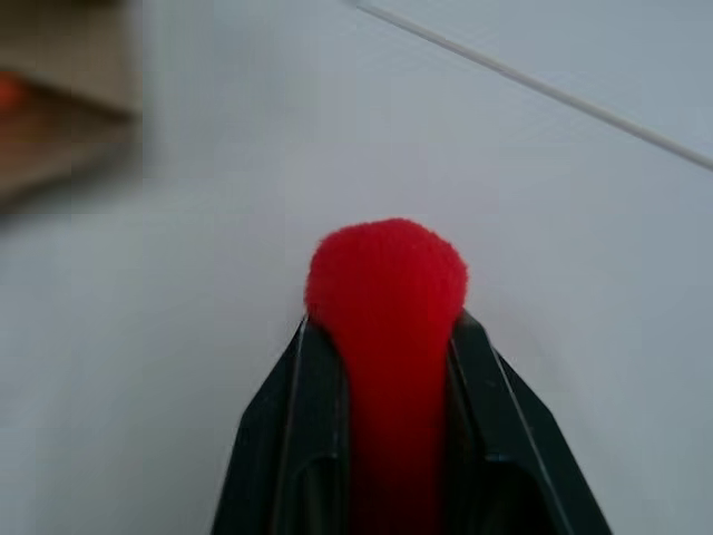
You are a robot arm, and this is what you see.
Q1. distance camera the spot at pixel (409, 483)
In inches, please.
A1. 2.6 in

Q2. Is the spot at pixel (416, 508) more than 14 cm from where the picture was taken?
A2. no

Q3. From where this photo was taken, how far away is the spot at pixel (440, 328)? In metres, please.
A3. 0.071 m

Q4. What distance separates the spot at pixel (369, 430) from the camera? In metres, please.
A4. 0.066 m

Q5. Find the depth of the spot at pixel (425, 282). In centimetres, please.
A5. 7.2 cm

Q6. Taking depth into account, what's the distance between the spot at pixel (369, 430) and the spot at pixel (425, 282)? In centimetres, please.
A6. 2.5 cm

